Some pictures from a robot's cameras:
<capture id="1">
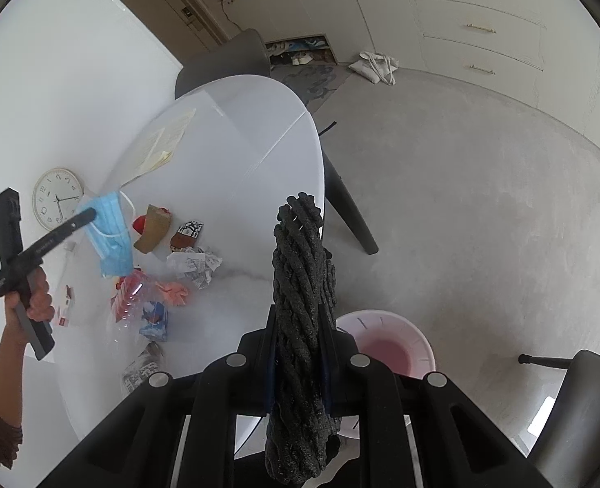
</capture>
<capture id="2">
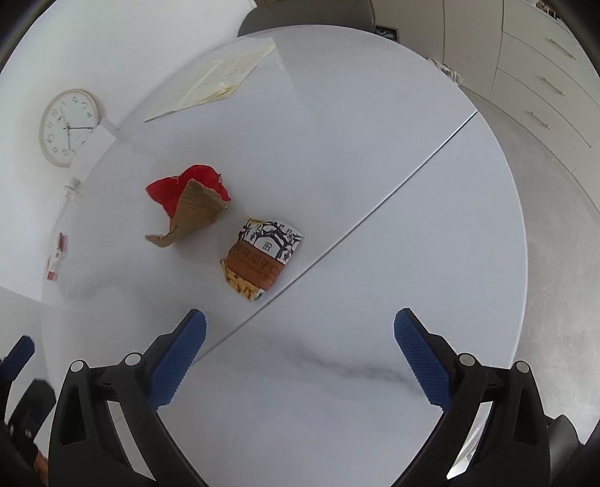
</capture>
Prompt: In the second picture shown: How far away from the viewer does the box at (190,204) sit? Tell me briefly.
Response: Approximately 6.9 inches.

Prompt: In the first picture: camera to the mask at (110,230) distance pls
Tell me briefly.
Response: Somewhere near 10.5 inches.

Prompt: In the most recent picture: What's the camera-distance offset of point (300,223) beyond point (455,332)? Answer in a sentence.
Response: Point (300,223) sits 2.5 inches further back.

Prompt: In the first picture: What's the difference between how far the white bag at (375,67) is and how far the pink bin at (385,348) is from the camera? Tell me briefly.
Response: 33.4 inches.

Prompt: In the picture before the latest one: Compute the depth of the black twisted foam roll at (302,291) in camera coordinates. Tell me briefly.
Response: 4.4 inches.

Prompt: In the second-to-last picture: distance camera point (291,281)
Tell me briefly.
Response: Somewhere near 4.5 inches.

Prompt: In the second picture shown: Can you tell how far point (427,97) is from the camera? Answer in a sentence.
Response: The depth is 8.0 inches.

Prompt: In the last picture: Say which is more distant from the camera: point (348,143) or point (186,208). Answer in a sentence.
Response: Point (348,143) is further.

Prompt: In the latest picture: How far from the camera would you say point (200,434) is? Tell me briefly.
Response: Somewhere near 5.8 inches.

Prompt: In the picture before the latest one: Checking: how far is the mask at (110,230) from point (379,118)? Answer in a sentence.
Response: That's roughly 57.6 inches.

